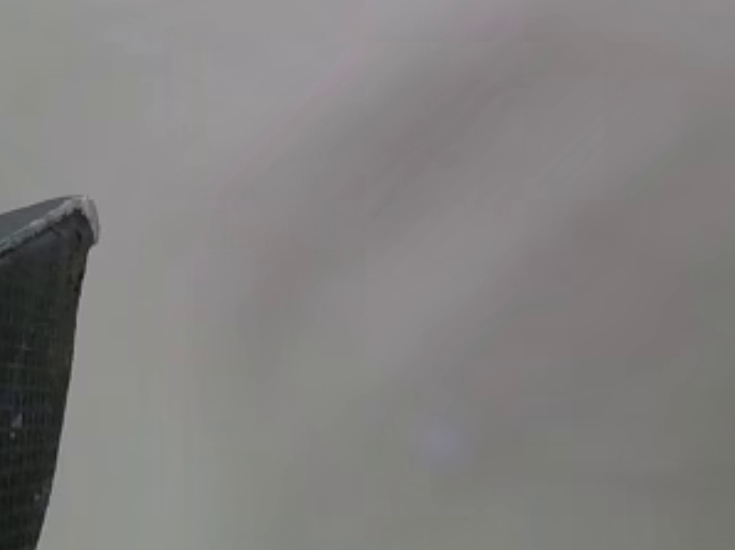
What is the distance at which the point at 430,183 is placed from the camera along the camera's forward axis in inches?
5.99

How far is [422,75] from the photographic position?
15.8 cm

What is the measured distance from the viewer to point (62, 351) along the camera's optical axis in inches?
3.67

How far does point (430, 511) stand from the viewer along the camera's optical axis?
0.444ft

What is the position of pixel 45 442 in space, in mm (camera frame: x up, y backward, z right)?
(-15, -88, -28)

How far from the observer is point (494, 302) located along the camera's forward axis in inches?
5.63

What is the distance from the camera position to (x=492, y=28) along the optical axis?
157 millimetres

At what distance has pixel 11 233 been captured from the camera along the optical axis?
83 mm

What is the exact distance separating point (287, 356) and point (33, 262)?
0.067 m

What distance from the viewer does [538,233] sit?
0.473ft

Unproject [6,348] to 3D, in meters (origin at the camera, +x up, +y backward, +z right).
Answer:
(-0.006, -0.078, -0.029)

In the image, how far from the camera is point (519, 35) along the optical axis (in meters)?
0.156

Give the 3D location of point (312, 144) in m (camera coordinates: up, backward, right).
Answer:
(0.022, -0.160, -0.009)
